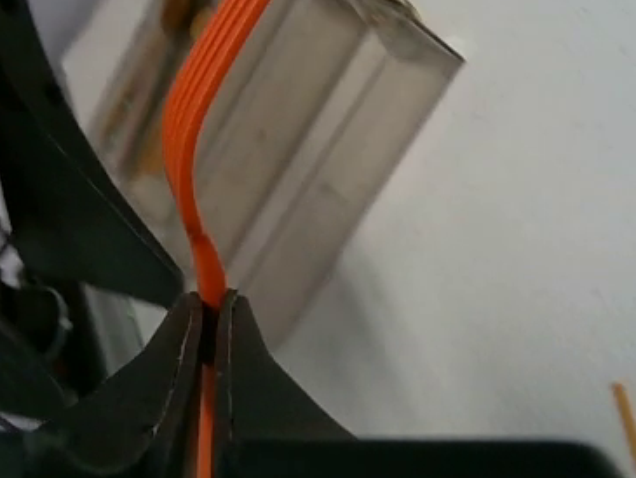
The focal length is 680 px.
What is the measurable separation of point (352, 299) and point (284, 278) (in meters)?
0.057

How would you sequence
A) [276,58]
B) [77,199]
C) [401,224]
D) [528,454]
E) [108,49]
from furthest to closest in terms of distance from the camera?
[108,49] → [276,58] → [401,224] → [77,199] → [528,454]

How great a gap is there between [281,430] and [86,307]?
0.555 m

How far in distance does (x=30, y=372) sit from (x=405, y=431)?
25.7 centimetres

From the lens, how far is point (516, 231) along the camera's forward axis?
0.364m

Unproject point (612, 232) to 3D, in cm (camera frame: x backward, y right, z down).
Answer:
(-33.5, 13.7, -0.3)

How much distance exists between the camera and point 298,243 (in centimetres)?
45.5

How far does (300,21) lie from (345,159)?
0.121 metres

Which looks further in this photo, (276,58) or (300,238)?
(276,58)

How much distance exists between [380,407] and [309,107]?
20.6 cm

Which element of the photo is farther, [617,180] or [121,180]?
[121,180]

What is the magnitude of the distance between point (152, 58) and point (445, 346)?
1.198 ft

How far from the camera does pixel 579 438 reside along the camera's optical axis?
327mm

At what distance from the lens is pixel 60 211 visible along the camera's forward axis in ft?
0.729

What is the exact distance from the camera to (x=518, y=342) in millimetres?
353

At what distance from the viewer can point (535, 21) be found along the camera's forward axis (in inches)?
14.91

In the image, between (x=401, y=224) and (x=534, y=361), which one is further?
(x=401, y=224)

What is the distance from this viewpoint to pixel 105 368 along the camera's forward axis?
1.844 ft

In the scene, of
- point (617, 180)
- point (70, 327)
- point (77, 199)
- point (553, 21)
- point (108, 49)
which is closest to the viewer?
point (77, 199)

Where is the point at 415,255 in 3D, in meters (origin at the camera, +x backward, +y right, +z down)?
(-0.400, 0.055, 0.009)

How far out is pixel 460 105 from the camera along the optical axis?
1.308ft

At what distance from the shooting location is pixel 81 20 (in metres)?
0.721

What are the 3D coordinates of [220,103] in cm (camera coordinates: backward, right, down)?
(-53.3, -7.7, -10.6)
